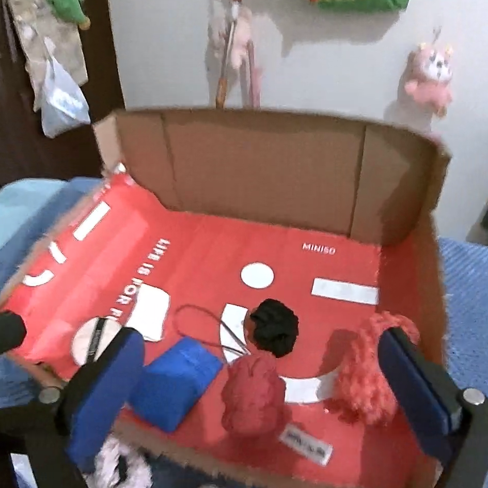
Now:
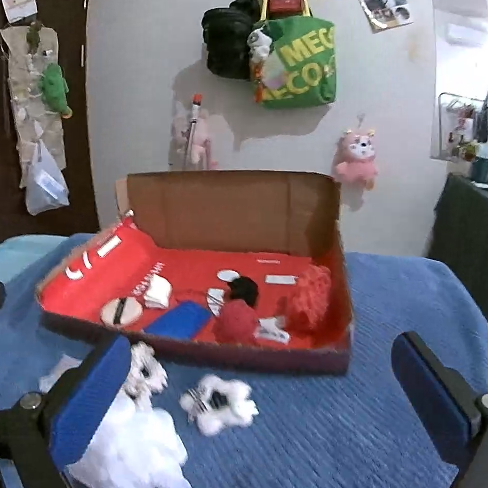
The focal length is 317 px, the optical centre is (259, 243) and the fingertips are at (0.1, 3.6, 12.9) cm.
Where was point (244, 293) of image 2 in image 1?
[273, 337]
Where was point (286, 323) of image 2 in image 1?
[333, 394]
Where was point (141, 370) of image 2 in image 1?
[117, 467]
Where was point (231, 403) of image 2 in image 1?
out of view
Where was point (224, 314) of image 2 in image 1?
[239, 390]
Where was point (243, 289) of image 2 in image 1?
[274, 329]
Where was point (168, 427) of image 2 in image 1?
out of view
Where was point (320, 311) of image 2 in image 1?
[387, 413]
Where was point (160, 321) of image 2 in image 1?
[148, 380]
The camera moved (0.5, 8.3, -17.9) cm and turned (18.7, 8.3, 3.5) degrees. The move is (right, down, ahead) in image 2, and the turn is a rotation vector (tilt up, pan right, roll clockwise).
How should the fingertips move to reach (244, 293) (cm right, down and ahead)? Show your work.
In image 1: (273, 337)
Lens distortion: small
Corrected for the turn = (273, 337) rotated by (-18.7, -8.3, -3.5) degrees = (235, 468)
Shift in y = 468 − 293 = 175 px
Pixels from centre = 468 − 243 = 225 px
Depth = (focal length × move down − pixels from centre × move ahead) / shift = (317 × 8.3 − 225 × (-17.9)) / 175 = (2631.1 − (-4027.5)) / 175 = 6658.6 / 175 = 38.0 cm
Right of the camera = (x − centre x) × depth / focal length = (244 − 259) × 38.0 / 317 = -1.8 cm
Down from the camera = (y − centre y) × depth / focal length = (293 − 243) × 38.0 / 317 = 6.0 cm
Offset = (right, down, depth) − fingertips = (-1.8, 6.0, 38.0) − (0.1, 3.6, 12.9) = (-1.9, 2.4, 25.1) cm
Would closing now pinch that exact spot? no
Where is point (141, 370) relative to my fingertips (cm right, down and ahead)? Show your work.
In image 1: (117, 467)
Lens distortion: too large to triangulate
Estimated depth ≈ 26.9 cm
Right of the camera ≈ -11.2 cm
Down from the camera ≈ 12.0 cm
Offset = (right, down, depth) − fingertips = (-11.2, 12.0, 26.9) − (0.1, 3.6, 12.9) = (-11.3, 8.4, 14.0) cm
Would closing now pinch that exact spot? no
